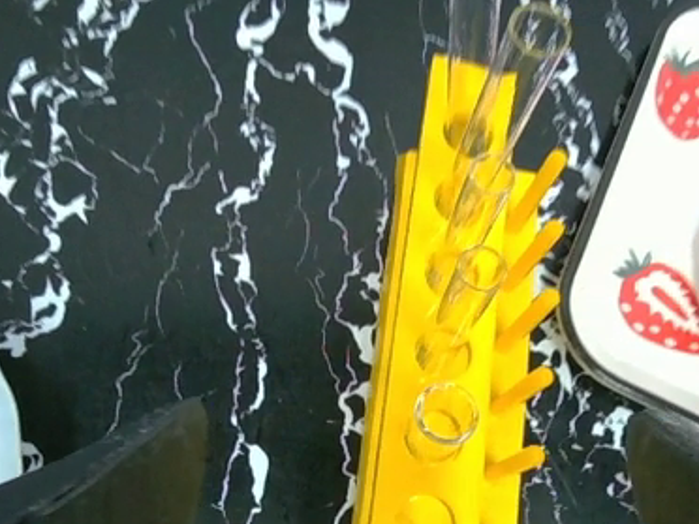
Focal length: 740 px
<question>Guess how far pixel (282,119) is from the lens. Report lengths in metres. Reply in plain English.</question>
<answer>0.41 metres or so.</answer>
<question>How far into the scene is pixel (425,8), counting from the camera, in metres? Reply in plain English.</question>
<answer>Its depth is about 0.45 metres.</answer>
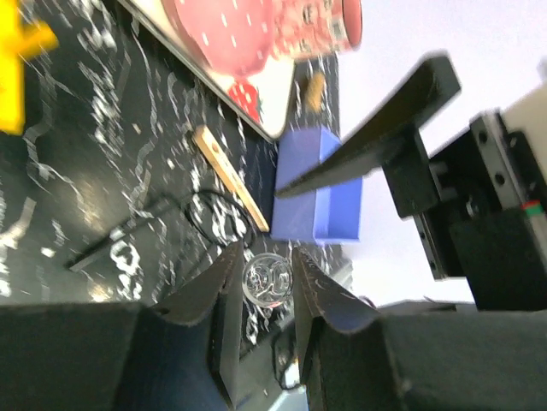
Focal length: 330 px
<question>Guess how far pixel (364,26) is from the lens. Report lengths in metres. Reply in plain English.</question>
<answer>0.76 metres or so.</answer>
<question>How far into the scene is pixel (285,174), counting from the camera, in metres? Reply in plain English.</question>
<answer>Its depth is about 0.50 metres.</answer>
